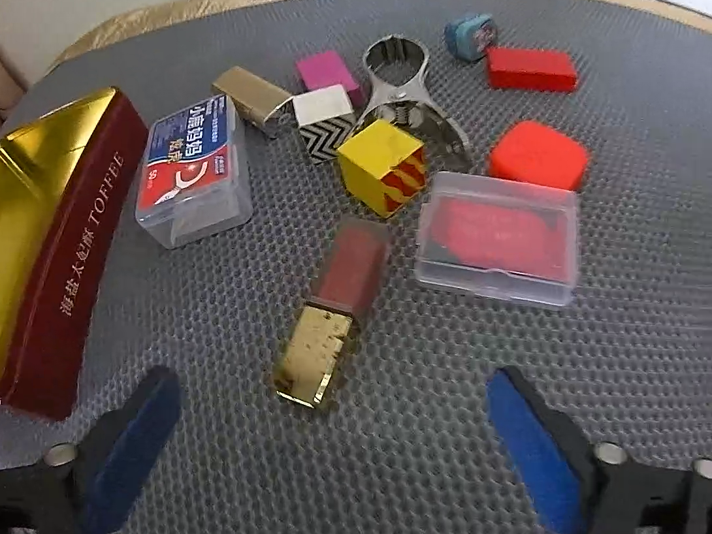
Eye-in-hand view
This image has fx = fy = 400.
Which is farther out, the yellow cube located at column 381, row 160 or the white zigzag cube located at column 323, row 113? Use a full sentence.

Between the yellow cube located at column 381, row 160 and the white zigzag cube located at column 323, row 113, the more distant from the lens is the white zigzag cube.

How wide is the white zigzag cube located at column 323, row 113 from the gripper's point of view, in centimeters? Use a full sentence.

The white zigzag cube located at column 323, row 113 is approximately 3.5 centimeters in width.

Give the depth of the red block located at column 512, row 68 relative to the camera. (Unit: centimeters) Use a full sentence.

The red block located at column 512, row 68 lies at roughly 24.7 centimeters from the camera.

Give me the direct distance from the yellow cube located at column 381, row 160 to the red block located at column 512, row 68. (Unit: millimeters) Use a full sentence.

The segment joining the yellow cube located at column 381, row 160 and the red block located at column 512, row 68 has a length of 142 millimeters.

